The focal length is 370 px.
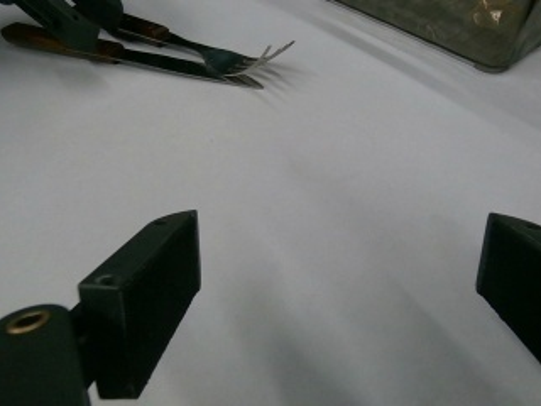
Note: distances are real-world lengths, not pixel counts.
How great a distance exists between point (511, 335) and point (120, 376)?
0.108 metres

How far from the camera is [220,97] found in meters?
0.207

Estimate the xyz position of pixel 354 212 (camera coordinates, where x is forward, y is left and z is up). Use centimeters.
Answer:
(14.4, -3.4, -0.4)

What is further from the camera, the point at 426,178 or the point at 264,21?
the point at 264,21

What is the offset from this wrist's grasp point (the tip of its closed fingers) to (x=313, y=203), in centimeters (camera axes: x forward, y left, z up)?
(3.9, 0.1, 0.6)

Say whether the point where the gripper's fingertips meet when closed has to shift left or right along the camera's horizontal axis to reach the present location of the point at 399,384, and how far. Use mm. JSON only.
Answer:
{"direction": "right", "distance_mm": 19}

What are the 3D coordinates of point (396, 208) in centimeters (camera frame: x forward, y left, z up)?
(14.2, -5.0, -0.2)

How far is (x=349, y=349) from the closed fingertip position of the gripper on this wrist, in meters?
0.040

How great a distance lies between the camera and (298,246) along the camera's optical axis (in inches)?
5.49

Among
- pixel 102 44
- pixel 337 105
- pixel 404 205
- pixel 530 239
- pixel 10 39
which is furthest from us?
pixel 10 39

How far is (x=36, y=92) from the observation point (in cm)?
24.3

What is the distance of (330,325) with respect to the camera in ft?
0.390

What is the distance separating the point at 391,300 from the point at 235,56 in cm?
17.1

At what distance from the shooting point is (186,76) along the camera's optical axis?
0.226 m

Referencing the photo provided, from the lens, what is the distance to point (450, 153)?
0.505 ft

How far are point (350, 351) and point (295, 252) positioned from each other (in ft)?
0.133

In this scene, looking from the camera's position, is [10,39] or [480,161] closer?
[480,161]

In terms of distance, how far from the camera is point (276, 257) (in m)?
0.138

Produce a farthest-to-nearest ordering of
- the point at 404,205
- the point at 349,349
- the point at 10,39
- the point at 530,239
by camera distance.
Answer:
the point at 10,39
the point at 404,205
the point at 349,349
the point at 530,239

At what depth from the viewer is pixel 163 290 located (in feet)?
0.248

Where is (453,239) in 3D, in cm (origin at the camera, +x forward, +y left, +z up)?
(12.9, -6.7, -1.3)

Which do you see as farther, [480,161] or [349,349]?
[480,161]

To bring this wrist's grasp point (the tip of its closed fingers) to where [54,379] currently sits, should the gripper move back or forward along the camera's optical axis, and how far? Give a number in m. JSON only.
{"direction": "back", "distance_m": 0.062}

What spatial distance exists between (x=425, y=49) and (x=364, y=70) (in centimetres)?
3.9

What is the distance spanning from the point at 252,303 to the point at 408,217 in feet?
0.219

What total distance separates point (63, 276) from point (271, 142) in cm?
10.3

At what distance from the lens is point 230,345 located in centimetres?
12.1
